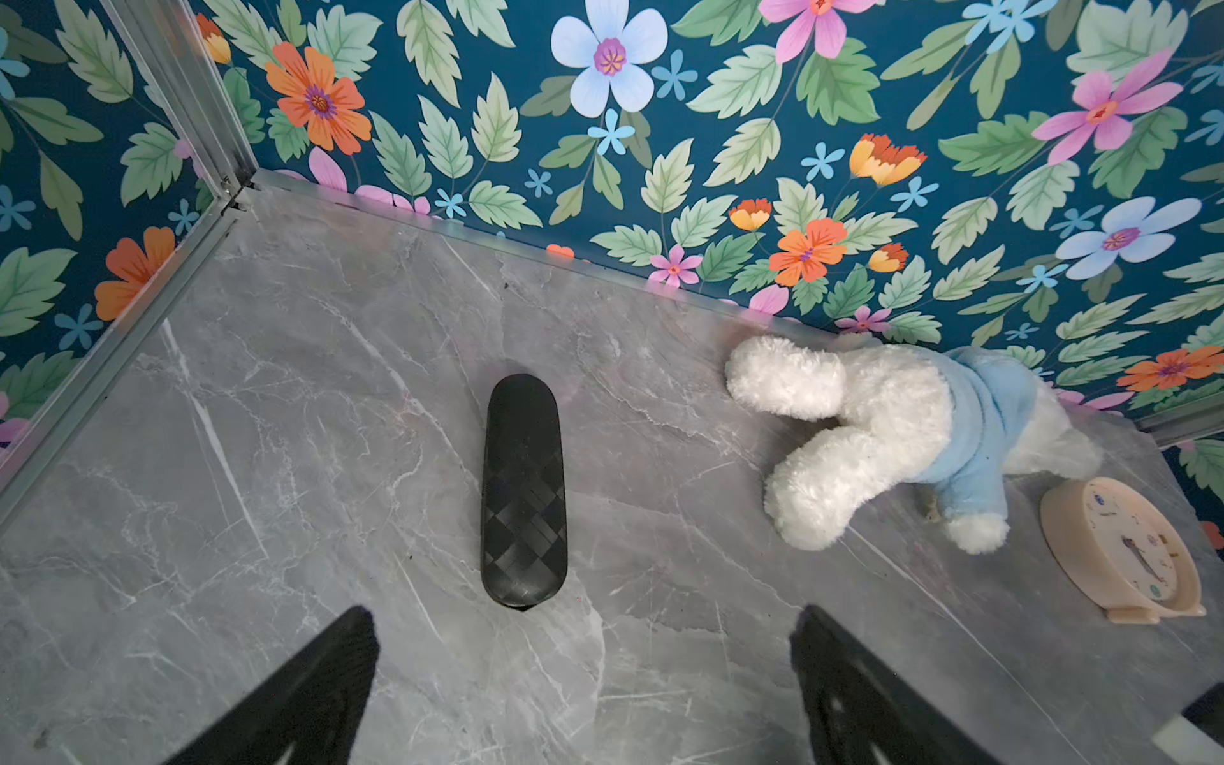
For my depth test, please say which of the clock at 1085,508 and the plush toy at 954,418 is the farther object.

the clock

